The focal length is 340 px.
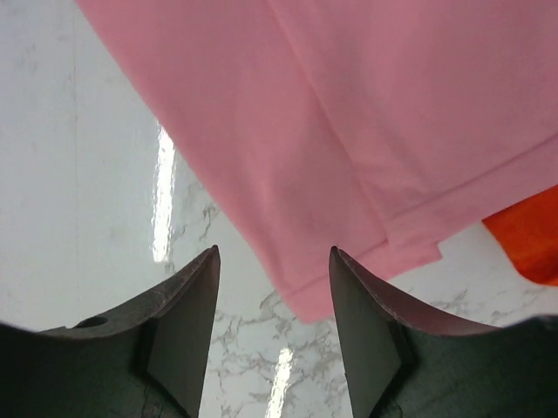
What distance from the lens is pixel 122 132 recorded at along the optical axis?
0.650 ft

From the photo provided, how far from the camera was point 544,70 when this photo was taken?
180mm

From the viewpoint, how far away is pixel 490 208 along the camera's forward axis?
0.19m

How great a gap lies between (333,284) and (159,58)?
14.7cm

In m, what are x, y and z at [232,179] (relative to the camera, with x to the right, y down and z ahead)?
(-0.027, -0.018, 0.204)

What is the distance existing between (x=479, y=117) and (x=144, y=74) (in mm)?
187

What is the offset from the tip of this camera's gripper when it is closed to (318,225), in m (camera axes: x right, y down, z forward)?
(0.027, -0.011, 0.062)

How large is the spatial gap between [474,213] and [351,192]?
70 millimetres

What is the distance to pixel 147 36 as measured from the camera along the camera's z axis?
0.18 metres

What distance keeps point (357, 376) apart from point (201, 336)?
52 millimetres

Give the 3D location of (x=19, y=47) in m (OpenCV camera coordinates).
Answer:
(-0.142, -0.090, 0.186)

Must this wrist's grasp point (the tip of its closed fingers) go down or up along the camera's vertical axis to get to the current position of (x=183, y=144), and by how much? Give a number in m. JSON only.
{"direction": "up", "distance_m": 0.059}

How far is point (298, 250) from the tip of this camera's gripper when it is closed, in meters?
0.07

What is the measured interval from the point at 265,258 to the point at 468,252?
12.8 centimetres

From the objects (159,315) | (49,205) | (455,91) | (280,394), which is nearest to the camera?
(159,315)

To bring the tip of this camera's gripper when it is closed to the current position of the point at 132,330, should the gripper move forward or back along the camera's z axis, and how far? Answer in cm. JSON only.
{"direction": "back", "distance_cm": 8.3}

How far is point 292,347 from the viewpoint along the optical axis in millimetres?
239

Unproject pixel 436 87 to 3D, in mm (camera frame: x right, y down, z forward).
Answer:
(87, -67, 185)

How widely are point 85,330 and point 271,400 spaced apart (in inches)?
8.87

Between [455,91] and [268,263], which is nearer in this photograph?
[455,91]

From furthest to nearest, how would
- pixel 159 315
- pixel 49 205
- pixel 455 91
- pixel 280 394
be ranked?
pixel 280 394 > pixel 49 205 > pixel 455 91 > pixel 159 315

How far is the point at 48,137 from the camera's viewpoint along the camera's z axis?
7.90 inches

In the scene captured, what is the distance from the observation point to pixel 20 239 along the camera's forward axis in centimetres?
22.2

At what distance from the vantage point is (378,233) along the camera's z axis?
0.21 metres

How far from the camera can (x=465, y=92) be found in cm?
18.5

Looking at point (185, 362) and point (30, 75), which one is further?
point (30, 75)

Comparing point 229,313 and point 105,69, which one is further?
point 229,313
